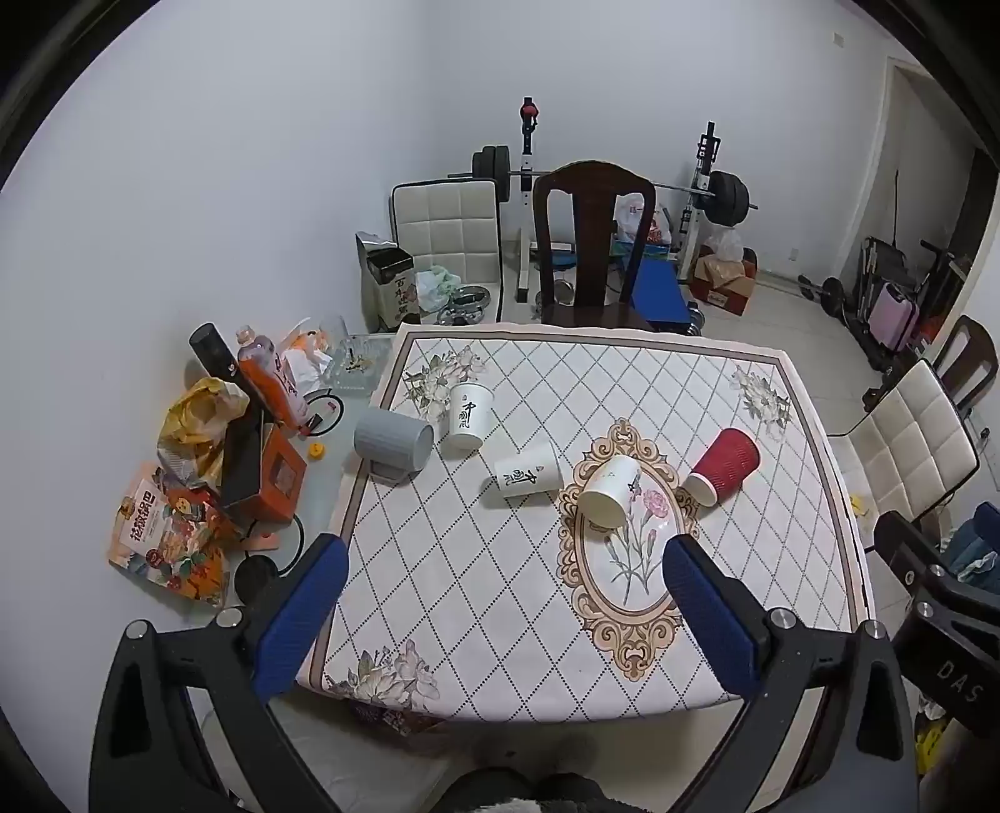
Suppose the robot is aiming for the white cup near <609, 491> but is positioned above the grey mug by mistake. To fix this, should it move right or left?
right
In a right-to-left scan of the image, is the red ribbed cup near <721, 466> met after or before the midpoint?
before
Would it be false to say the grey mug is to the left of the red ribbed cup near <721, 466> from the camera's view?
no
